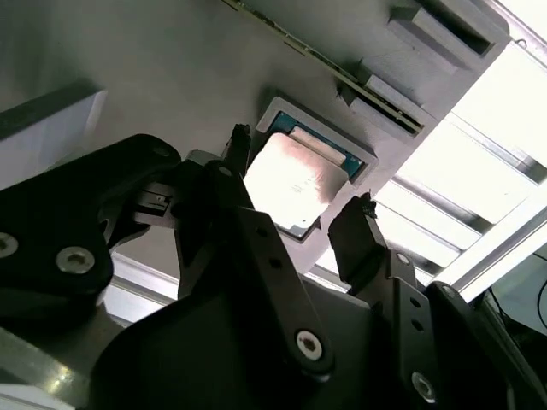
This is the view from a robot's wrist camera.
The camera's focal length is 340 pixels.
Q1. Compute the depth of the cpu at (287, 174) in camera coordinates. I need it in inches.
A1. About 6.4 in.

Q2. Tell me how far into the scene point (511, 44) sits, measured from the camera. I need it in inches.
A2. Close to 5.8 in.

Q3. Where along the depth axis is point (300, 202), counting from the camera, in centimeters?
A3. Around 17.0 cm.

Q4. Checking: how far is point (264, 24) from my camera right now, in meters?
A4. The camera is 0.129 m from point (264, 24).

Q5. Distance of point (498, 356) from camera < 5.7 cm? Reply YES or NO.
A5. NO

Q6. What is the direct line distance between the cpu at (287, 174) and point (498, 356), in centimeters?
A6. It's about 10.6 cm.

